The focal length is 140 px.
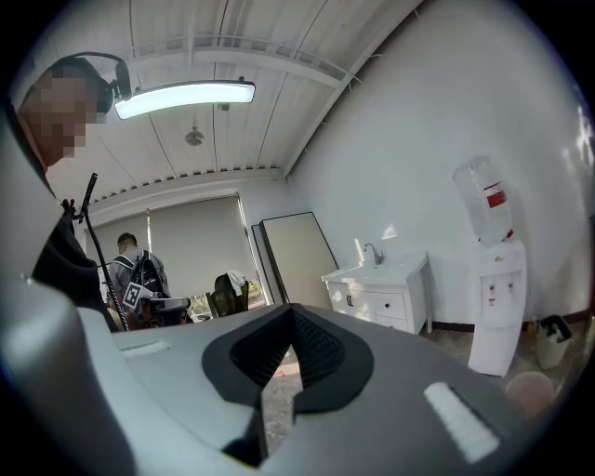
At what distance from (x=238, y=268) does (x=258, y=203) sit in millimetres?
1249

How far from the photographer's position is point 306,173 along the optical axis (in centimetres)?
237.2

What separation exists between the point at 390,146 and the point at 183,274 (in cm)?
332.0

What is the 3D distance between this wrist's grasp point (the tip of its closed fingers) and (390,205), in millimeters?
1549

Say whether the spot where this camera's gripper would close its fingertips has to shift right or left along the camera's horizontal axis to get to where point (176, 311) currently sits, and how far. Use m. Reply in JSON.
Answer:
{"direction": "left", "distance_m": 0.297}

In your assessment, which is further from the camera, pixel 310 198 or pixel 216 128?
pixel 310 198

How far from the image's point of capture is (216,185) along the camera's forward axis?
2323 millimetres

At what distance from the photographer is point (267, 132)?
5.964 ft

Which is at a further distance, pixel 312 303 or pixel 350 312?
pixel 312 303

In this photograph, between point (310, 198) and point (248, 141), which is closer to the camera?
point (248, 141)

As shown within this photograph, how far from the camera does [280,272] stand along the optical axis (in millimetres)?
1853

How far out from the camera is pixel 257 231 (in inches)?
91.18

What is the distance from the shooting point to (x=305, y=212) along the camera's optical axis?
7.982 feet

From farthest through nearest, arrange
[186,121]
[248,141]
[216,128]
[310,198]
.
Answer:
[310,198], [248,141], [216,128], [186,121]

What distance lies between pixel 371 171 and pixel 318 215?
3.736 feet

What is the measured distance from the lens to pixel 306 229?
2271mm

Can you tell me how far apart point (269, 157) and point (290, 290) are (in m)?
2.290

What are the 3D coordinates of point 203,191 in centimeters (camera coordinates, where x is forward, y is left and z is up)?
(221.6, 160.4, 77.4)

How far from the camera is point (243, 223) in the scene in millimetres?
2571

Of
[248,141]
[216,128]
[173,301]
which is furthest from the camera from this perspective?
[248,141]

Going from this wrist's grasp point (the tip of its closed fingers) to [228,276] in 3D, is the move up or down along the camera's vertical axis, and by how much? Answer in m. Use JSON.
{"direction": "down", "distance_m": 0.429}

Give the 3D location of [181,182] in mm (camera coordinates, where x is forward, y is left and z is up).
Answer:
(1995, 1932, 899)

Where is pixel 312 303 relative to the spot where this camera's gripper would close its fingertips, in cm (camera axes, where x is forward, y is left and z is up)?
(169.0, -28.2, -89.7)

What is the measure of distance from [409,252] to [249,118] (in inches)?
95.54

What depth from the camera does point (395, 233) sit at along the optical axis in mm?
1251

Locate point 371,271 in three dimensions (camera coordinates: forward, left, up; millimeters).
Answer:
(1292, -799, -384)

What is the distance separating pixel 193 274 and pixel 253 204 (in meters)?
1.622
